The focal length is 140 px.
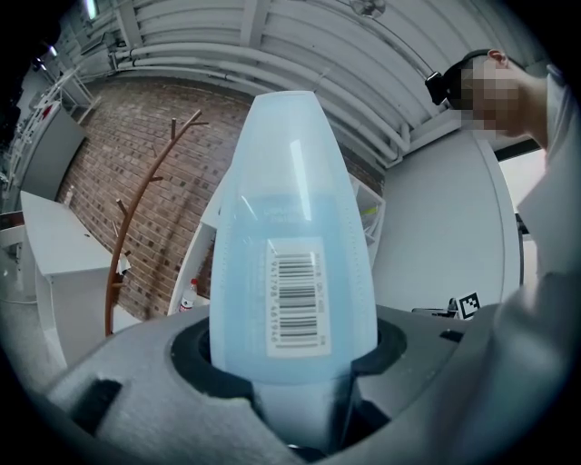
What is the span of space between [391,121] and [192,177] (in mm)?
1986

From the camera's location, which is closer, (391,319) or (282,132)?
(391,319)

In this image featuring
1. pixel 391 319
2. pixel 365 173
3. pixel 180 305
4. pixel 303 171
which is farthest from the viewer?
pixel 365 173

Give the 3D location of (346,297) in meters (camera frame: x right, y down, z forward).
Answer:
(0.028, 0.034, 0.064)

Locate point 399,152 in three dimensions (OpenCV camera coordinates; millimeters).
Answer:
(1118, -814, 1070)

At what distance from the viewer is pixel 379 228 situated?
867 millimetres

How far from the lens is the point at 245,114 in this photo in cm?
98.1

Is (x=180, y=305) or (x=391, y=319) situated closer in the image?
(x=391, y=319)

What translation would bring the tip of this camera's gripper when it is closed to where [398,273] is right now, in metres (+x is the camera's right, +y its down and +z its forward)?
(0.829, 0.276, 0.767)

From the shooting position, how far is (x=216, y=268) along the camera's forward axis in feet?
0.229

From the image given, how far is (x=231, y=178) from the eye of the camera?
0.288ft

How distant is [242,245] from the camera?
0.074 m

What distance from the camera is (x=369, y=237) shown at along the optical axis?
83.3 centimetres

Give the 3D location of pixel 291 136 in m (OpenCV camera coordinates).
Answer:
(0.001, -0.075, 0.096)

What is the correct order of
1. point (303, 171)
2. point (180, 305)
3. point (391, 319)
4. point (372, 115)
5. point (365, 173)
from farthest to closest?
point (365, 173) > point (372, 115) > point (180, 305) > point (303, 171) > point (391, 319)

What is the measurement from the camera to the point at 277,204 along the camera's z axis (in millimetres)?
81

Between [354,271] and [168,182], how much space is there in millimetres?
1221

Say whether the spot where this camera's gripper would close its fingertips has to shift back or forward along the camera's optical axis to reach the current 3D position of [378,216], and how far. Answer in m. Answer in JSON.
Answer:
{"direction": "forward", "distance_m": 0.765}

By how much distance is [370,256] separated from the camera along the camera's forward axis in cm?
83.6

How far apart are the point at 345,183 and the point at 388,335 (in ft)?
0.309

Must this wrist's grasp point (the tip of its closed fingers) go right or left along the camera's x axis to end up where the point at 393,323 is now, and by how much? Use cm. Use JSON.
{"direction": "right", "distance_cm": 4.7}

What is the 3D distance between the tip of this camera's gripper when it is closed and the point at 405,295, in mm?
1111

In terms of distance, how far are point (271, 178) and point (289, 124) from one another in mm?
59

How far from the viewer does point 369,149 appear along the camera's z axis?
116.9 cm

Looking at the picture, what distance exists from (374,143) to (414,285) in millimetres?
1256

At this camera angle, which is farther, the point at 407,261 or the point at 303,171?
the point at 407,261

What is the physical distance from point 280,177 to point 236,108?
1481 millimetres
